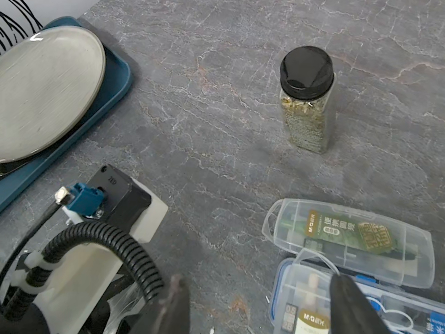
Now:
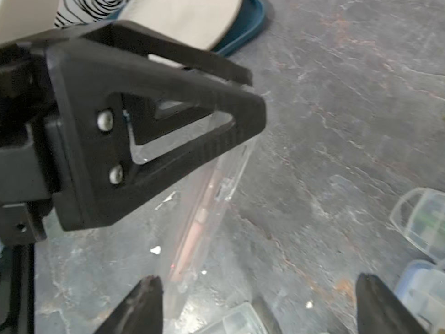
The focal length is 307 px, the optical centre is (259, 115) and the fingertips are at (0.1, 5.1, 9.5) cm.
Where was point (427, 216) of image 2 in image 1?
[287, 220]
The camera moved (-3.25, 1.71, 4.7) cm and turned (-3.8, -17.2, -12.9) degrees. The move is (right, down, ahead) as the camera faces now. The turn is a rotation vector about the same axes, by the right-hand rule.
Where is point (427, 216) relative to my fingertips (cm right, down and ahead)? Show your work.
Same point in image 1: (287, 220)
Lens distortion: small
Without the rotation = (287, 220) rotated by (3.8, 17.2, 12.9) degrees = (359, 218)
Disparity in x = 359 - 427 = -68 px
Pixels from centre = 359 - 259 = 100 px
Depth = (focal length * move right - pixels from centre * move ahead) / disparity = (307 * (-3.25) - 100 * 4.7) / (-68) = (-997.75 - 470) / (-68) = -1467.75 / (-68) = 21.6 cm
Right of the camera: about 11.9 cm
Down from the camera: about 6.6 cm
Offset = (right, down, depth) - fingertips = (11.9, 6.6, 21.6) - (0.1, 5.1, 9.5) = (11.8, 1.5, 12.1) cm
Is that point where the fingertips would close? no
